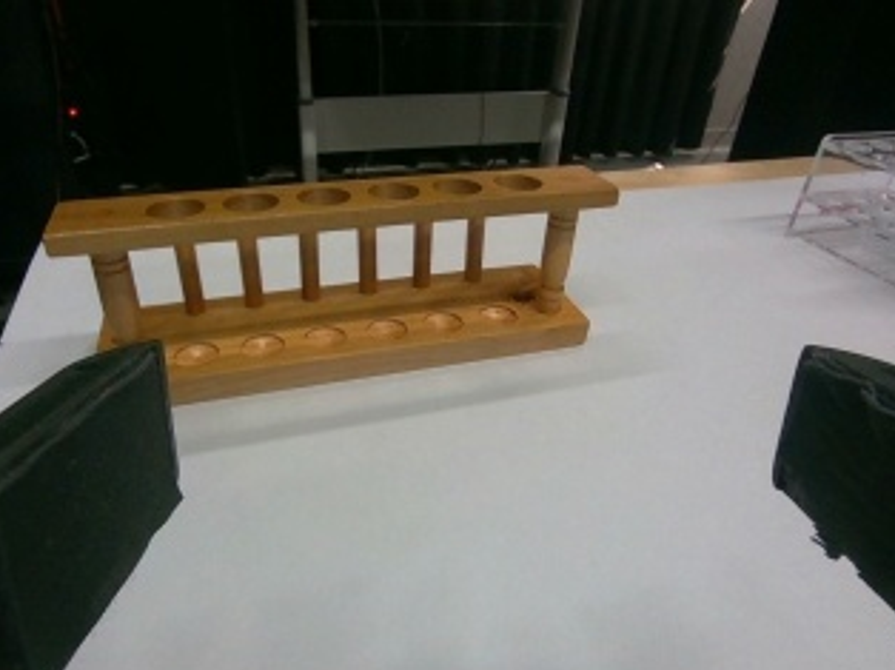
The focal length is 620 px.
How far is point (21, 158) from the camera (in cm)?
120.9
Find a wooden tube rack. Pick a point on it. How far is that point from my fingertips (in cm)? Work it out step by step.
Where the fingertips would meet: pixel (468, 384), depth ~ 11.4 cm
Wooden tube rack: pixel (263, 340), depth ~ 29.8 cm
Forward = object depth - fingertip depth = 29.8 - 11.4 = 18.4 cm
Right of the fingertips ~ -8.3 cm
Down from the fingertips ~ -0.9 cm
Total distance = sqrt(forward**2 + right**2 + down**2) = sqrt(18.4**2 + (-8.3)**2 + (-0.9)**2) = 20.2 cm
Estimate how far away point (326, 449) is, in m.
0.257
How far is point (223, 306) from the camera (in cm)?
32.1
